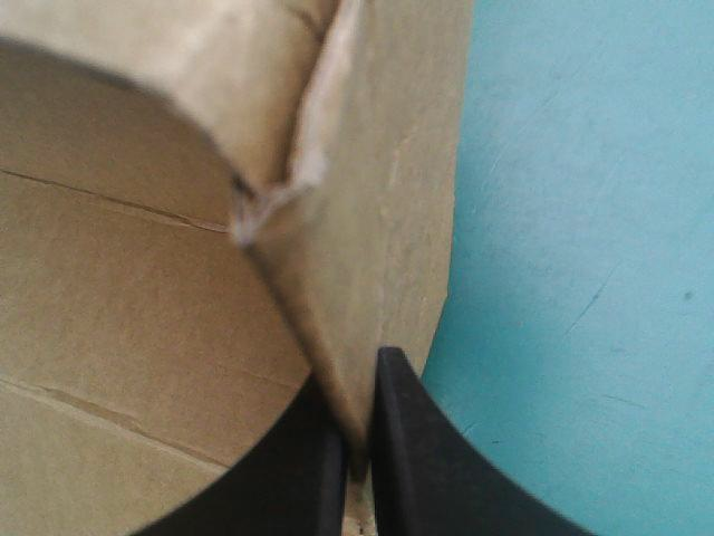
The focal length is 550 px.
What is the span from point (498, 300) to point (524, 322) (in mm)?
15

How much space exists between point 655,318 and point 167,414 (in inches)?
8.25

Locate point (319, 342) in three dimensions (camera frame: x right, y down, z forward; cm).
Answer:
(-0.6, 1.5, 8.4)

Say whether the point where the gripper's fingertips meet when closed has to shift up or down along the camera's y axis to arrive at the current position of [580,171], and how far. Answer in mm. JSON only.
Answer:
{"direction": "up", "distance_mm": 66}

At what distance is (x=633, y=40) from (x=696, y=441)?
0.184 metres

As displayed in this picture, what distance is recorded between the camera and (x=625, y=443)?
0.247 meters

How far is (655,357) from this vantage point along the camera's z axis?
0.812 ft

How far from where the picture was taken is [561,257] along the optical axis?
0.259 meters

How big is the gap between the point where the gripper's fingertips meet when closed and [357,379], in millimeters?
22

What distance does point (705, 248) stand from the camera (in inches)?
9.75

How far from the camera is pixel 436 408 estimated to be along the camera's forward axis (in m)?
0.092

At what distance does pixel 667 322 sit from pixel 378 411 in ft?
0.666

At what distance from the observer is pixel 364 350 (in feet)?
0.343

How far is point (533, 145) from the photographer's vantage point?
26.8 centimetres

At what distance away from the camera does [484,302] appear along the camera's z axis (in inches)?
10.42

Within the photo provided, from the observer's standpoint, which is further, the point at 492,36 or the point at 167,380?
the point at 492,36

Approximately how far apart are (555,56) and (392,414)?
235 millimetres

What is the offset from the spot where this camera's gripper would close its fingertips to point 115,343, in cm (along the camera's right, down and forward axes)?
(-9.2, 0.6, 8.6)

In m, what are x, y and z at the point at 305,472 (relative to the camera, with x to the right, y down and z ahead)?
(-0.007, 0.030, 0.073)

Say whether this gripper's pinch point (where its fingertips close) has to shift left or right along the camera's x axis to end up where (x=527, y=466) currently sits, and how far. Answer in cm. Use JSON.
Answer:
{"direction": "right", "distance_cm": 7.7}

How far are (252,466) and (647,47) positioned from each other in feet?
0.887

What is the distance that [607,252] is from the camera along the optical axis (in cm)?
25.6

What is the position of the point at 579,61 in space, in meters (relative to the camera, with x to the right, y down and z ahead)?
(0.108, -0.087, 0.268)
